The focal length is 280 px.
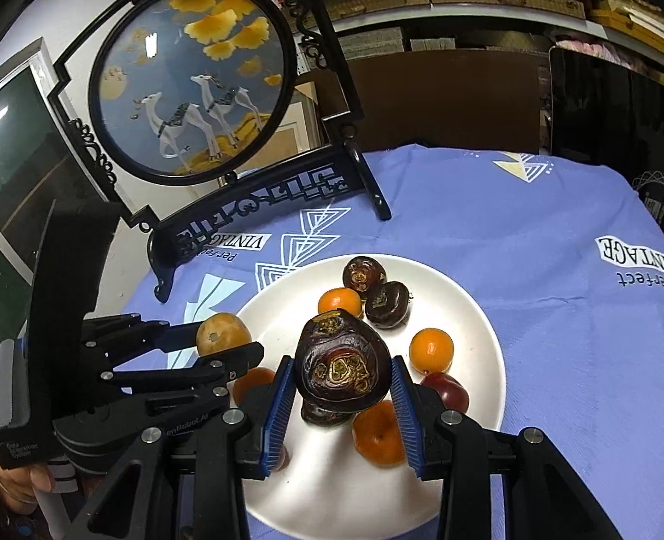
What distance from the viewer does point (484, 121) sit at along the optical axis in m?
0.773

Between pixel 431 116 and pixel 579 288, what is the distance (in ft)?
2.859

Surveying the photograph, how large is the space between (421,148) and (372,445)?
0.479 meters

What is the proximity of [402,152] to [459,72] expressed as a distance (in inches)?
22.60

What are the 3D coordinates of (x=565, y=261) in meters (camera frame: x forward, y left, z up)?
(0.223, -0.244, 0.015)

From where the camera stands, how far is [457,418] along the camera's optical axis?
6.8 cm

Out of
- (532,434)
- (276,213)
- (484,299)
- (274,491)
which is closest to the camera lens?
(532,434)

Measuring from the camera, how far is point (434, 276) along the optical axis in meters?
0.240

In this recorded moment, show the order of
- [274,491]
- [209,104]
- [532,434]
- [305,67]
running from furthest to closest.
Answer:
1. [305,67]
2. [209,104]
3. [274,491]
4. [532,434]

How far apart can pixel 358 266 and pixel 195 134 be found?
28.5 centimetres

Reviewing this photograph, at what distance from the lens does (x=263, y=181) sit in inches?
15.25

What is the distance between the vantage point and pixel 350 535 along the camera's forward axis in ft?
0.396

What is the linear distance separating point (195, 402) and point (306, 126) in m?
1.128

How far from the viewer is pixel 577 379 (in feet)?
0.501

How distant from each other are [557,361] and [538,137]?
917 mm

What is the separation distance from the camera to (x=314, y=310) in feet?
0.942

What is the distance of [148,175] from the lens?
1.133 feet

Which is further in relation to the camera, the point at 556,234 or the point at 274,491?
the point at 556,234

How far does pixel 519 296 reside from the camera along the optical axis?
8.85 inches

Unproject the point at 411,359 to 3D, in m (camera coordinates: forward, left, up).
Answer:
(0.203, -0.060, -0.067)

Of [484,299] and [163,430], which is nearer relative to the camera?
[163,430]

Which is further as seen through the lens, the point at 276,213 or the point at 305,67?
the point at 305,67

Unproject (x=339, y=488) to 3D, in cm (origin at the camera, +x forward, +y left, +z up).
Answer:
(16.5, -0.4, -16.1)
